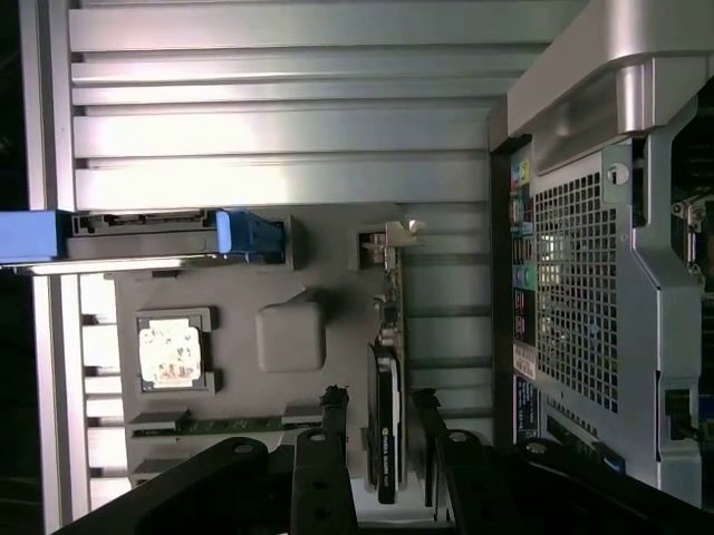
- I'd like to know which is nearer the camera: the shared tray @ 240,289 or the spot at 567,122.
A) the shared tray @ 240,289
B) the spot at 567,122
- B) the spot at 567,122
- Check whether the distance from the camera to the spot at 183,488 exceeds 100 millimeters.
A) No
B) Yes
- A) No
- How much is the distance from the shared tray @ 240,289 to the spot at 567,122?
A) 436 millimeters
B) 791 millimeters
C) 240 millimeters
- C) 240 millimeters
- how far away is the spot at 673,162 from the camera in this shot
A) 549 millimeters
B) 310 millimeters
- B) 310 millimeters
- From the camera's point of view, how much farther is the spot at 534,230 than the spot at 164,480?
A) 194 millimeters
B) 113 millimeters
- A) 194 millimeters
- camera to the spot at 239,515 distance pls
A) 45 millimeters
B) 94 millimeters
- B) 94 millimeters
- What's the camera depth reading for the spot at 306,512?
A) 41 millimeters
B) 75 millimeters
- B) 75 millimeters
